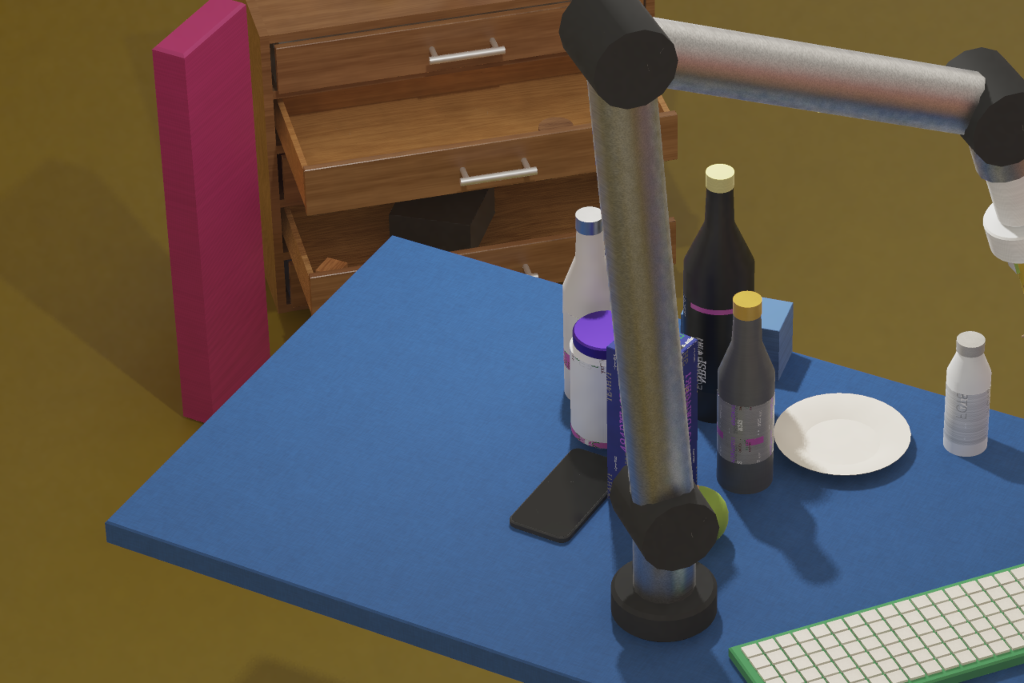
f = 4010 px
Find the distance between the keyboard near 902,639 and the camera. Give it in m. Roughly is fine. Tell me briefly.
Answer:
The keyboard near 902,639 sits about 4.0 meters away.
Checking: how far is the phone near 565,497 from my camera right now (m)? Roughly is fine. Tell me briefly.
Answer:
The camera is 4.2 meters from the phone near 565,497.
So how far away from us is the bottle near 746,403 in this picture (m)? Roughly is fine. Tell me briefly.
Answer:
Roughly 4.2 meters.
